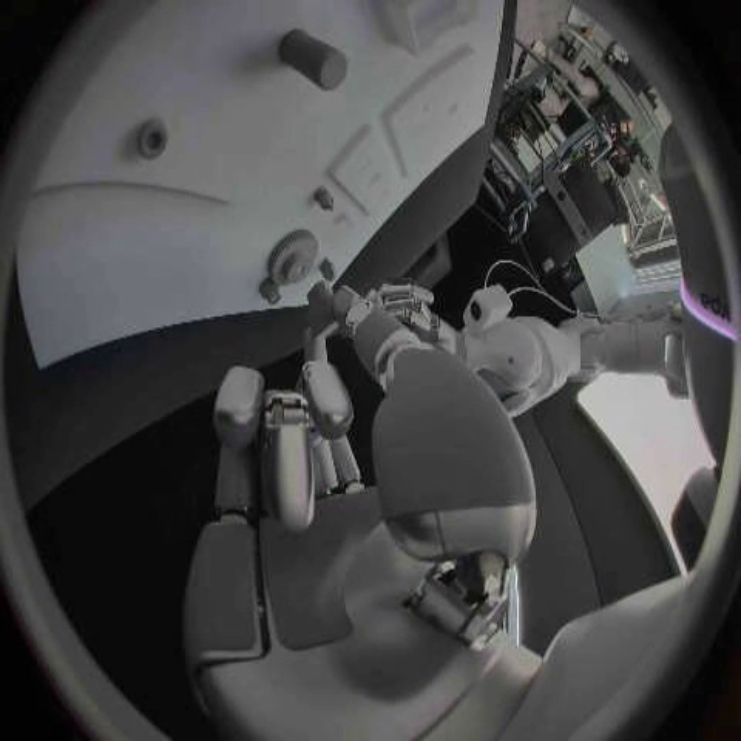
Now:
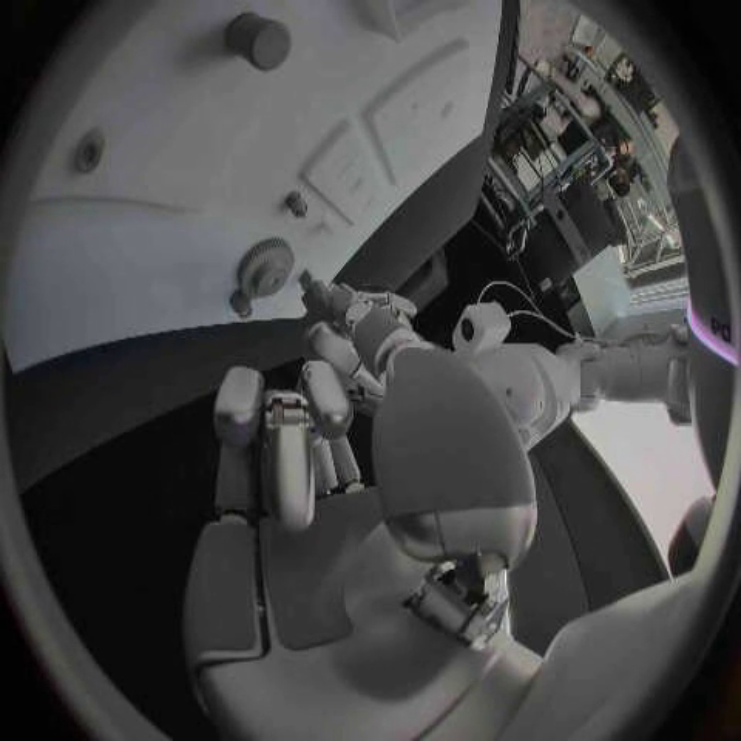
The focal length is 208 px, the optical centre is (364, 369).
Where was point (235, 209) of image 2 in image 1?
[270, 203]
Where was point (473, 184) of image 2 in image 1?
[475, 171]
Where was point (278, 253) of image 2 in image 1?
[305, 244]
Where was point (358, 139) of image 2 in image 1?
[378, 139]
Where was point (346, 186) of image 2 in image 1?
[365, 180]
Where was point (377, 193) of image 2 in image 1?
[391, 186]
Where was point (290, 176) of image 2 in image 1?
[319, 174]
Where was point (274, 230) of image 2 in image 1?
[302, 223]
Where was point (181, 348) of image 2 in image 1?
[210, 337]
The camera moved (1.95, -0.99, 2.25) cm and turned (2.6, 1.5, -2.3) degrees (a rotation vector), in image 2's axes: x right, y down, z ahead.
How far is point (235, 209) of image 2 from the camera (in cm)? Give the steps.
In image 1: (270, 203)
Lens distortion: too large to triangulate
Estimated depth ≈ 11.6 cm
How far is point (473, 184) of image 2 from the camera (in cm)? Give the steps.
In image 1: (475, 171)
Lens distortion: too large to triangulate
Estimated depth ≈ 34.8 cm
